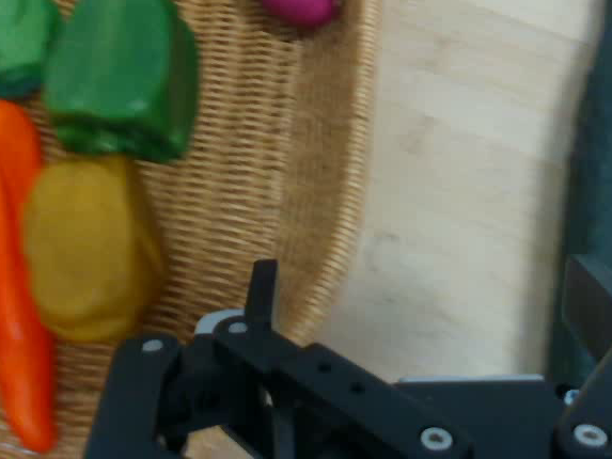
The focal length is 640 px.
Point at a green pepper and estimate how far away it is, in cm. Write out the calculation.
Pixel: (120, 95)
Edges: (48, 63), (198, 81)
Size in the image = √((198 - 48)² + (81 - 63)²) = 151 px
Real size ≈ 7.2 cm
Depth = focal length × real size / size in the image = 640 × 7.2 / 151 = 30.5 cm
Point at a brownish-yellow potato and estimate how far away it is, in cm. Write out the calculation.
Pixel: (94, 253)
Edges: (77, 157), (110, 340)
Size in the image = √((110 - 77)² + (340 - 157)²) = 186 px
Real size ≈ 8.4 cm
Depth = focal length × real size / size in the image = 640 × 8.4 / 186 = 28.9 cm
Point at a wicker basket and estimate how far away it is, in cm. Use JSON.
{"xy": [269, 181], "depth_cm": 33.1}
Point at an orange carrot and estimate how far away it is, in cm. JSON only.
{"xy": [6, 152], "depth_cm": 30.9}
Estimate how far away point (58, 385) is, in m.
0.307
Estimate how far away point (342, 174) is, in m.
0.263
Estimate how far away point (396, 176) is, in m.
0.334
